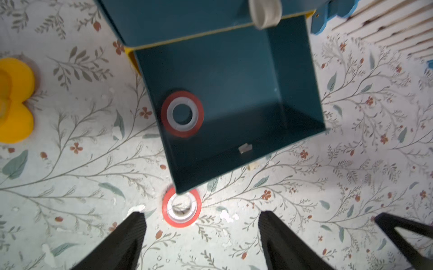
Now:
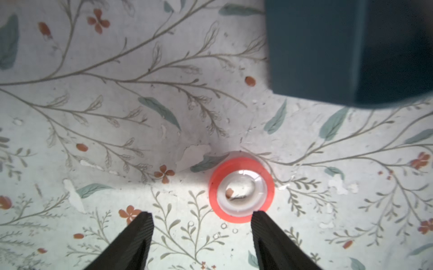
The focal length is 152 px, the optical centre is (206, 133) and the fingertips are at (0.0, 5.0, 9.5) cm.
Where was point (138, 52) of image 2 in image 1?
[98, 160]
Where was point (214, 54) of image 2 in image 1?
[142, 156]
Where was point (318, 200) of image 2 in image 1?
[217, 228]
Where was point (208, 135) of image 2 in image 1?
[142, 199]
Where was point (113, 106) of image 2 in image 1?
[82, 190]
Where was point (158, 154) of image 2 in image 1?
[111, 215]
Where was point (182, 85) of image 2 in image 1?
[125, 173]
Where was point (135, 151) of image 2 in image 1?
[96, 216]
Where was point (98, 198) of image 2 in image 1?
[67, 254]
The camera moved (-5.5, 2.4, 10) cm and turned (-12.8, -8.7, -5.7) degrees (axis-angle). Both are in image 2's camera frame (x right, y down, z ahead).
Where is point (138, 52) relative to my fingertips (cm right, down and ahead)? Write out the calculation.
In image 1: (98, 160)
Lens distortion: small, but non-square pixels can throw off triangulation
Depth ~ 9.5 cm
Right of the camera ~ -4.2 cm
Down from the camera ~ -4.8 cm
From the fingertips = (right, down, depth) - fingertips = (-4.2, -4.8, 9.5) - (0.0, 5.0, 9.5) = (-4.2, -9.8, 0.0) cm
Between the fingers? no
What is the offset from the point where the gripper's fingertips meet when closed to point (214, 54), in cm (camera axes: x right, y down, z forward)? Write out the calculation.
In image 1: (142, 156)
Lens distortion: small, but non-square pixels can throw off triangulation
Depth ~ 9.7 cm
Right of the camera ~ 0.6 cm
Down from the camera ~ -4.8 cm
From the fingertips = (right, down, depth) - fingertips = (0.6, -4.8, 9.7) - (0.0, 5.0, 9.5) = (0.6, -9.8, 0.2) cm
Between the fingers? no
